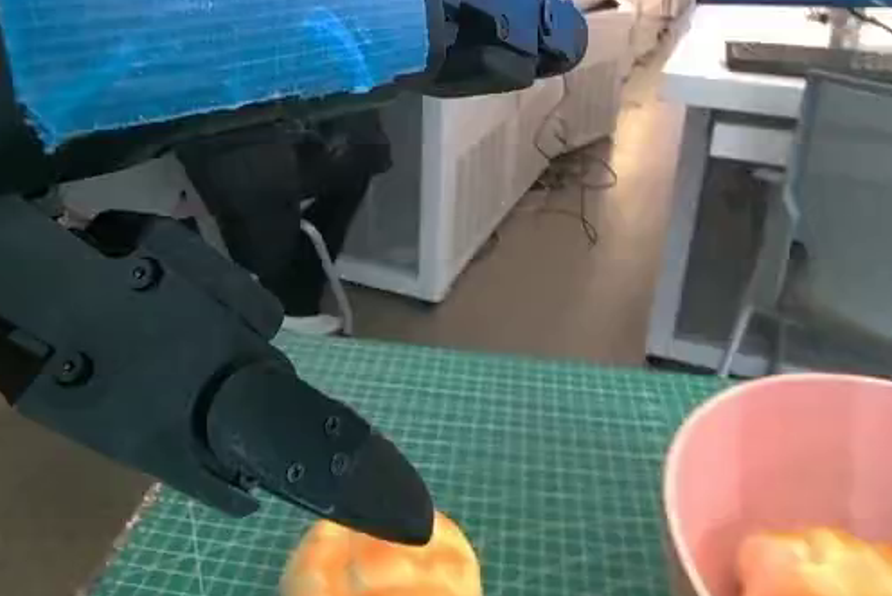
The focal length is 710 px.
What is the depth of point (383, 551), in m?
0.265
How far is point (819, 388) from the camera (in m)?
0.306
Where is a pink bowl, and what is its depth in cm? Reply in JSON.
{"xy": [887, 461], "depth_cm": 30.3}
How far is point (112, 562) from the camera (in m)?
0.312
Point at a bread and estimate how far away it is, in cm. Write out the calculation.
Position in the image: (347, 580)
Edges: (285, 573), (479, 573)
Size in pixels = 479 − 285 = 194 px
Actual size ≈ 7.6 cm
Distance = focal length × actual size ÷ size in pixels = 710 × 7.6 ÷ 194 = 27.8 cm
